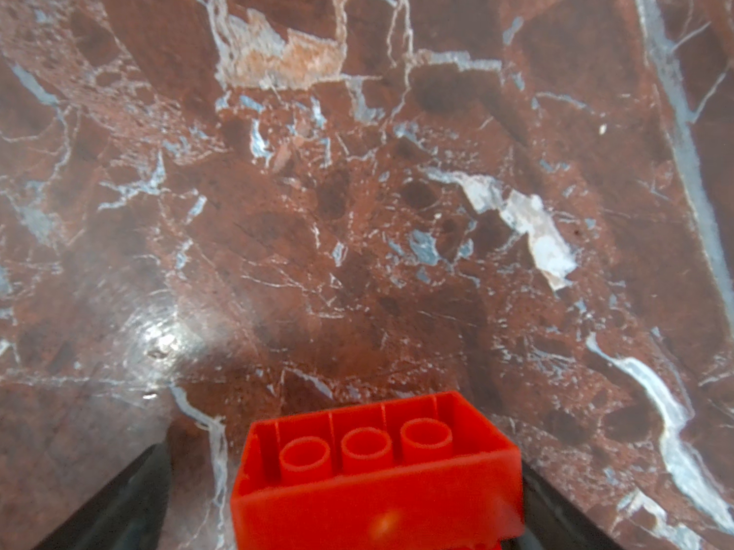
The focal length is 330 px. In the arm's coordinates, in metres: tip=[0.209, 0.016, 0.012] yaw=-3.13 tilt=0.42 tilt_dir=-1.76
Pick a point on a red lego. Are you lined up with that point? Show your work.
Red lego: pixel (382, 482)
Spot straight below the gripper: (323, 466)
Offset right in the picture ≈ 0.009 m
Offset up in the picture ≈ 0.014 m (measured parallel to the ground, though from here the point appears below the landing spot)
Picture right, in the arm's axes = (cos(yaw), sin(yaw)) = (cos(-3.13), sin(-3.13)) = (-1.000, -0.012)
Picture up, in the arm's axes = (-sin(yaw), cos(yaw)) = (0.012, -1.000)
Move = offset right × picture right + offset up × picture up = 0.009 × (-1.000, -0.012) + 0.014 × (0.012, -1.000) = (-0.009, -0.014) m
Target = tip + move = (0.209, 0.016) + (-0.009, -0.014) = (0.200, 0.002) m
Distance to move = √((-0.009)² + (-0.014)²) = 0.017 m
Lined up (within 0.02 m)? 0.017 < 0.02, so yes
